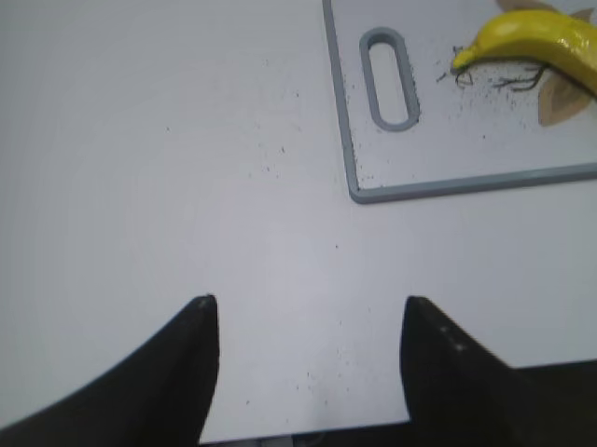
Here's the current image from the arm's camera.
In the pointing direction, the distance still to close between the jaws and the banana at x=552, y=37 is 29.1 centimeters.
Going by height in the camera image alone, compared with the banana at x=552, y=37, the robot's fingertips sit lower.
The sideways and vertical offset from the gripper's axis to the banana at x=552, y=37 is 19.6 centimeters to the right and 7.2 centimeters up.
